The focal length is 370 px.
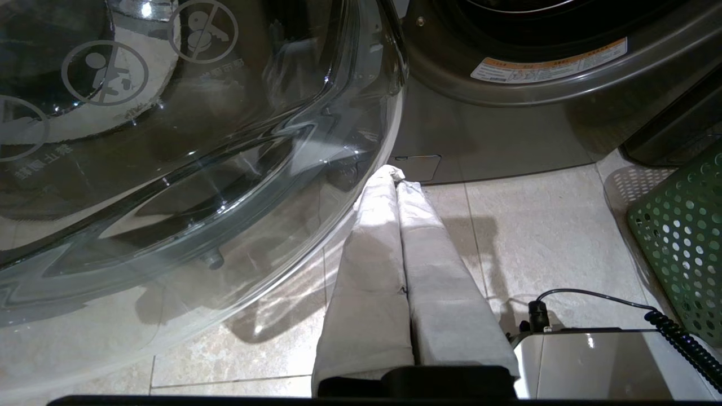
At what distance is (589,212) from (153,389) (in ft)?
3.097

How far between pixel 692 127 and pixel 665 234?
0.706 ft

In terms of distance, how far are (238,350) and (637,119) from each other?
34.00 inches

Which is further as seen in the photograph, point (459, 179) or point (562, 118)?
point (459, 179)

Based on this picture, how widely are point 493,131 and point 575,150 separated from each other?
23.9 centimetres

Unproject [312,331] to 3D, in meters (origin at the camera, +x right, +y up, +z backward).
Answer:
(-0.095, -0.239, -0.713)

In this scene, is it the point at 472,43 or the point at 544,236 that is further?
the point at 544,236

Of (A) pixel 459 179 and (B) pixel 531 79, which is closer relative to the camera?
(B) pixel 531 79

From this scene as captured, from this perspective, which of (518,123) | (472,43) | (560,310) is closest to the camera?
(472,43)

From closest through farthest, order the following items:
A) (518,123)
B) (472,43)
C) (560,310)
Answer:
1. (472,43)
2. (518,123)
3. (560,310)

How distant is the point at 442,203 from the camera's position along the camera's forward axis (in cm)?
79.3

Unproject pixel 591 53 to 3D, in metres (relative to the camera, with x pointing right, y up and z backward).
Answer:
(0.335, 0.226, -0.530)

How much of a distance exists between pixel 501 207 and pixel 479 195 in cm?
5.2

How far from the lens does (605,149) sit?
0.763 meters

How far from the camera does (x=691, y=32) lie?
50.5 cm

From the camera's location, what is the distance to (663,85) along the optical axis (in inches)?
23.12

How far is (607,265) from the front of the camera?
750 millimetres

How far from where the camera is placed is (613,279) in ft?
2.428

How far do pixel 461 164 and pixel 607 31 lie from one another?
0.300 m

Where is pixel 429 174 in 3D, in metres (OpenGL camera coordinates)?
(0.135, 0.068, -0.724)

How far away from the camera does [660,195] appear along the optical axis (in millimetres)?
694

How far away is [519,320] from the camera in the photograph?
70.9 cm

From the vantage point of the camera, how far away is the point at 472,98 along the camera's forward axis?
54.7cm
